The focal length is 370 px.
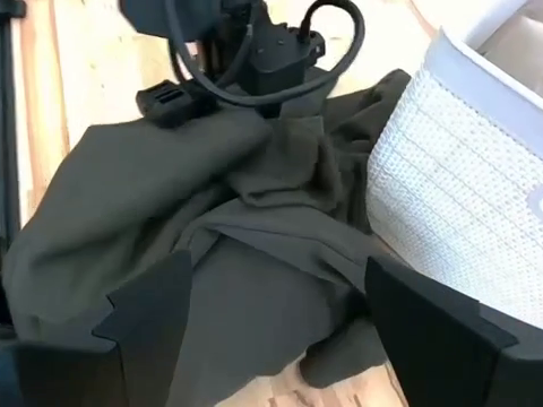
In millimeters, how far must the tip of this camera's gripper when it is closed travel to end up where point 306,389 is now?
245

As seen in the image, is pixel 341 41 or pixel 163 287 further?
pixel 341 41

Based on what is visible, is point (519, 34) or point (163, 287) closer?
point (163, 287)

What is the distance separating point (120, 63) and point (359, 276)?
0.375 meters

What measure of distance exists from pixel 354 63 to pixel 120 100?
0.960 feet

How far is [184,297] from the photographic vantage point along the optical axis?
0.095 m

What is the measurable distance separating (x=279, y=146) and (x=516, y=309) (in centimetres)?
22.5

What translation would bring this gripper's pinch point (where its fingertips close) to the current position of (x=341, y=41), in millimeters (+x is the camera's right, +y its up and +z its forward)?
(87, 234, 381)

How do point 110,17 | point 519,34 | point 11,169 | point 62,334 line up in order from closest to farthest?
1. point 62,334
2. point 519,34
3. point 11,169
4. point 110,17

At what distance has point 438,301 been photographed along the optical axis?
0.078 m

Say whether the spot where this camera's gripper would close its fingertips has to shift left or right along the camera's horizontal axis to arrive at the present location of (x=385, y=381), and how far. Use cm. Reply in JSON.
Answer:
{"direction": "right", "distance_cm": 9.5}

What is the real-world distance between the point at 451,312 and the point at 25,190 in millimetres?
398

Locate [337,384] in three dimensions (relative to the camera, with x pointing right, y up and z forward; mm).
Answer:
(56, -156, 315)

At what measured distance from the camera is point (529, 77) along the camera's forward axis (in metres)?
0.273

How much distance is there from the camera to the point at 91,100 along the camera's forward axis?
405mm

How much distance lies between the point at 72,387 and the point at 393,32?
563mm

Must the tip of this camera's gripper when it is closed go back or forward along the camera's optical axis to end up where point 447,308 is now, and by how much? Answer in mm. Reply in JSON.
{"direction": "back", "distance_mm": 34}

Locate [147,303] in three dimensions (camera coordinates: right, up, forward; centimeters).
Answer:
(-2.4, -2.0, 7.0)

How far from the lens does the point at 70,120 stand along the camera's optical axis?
0.391 m

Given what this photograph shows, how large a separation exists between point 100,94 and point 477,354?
1.454 ft

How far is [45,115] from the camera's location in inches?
15.32

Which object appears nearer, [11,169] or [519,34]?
[519,34]

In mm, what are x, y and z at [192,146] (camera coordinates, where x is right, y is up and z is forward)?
(-49, 36, 227)

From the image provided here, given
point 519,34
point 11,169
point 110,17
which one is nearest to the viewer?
point 519,34

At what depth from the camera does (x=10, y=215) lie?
339 mm

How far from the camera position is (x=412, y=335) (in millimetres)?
84

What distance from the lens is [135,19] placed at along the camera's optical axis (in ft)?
0.745
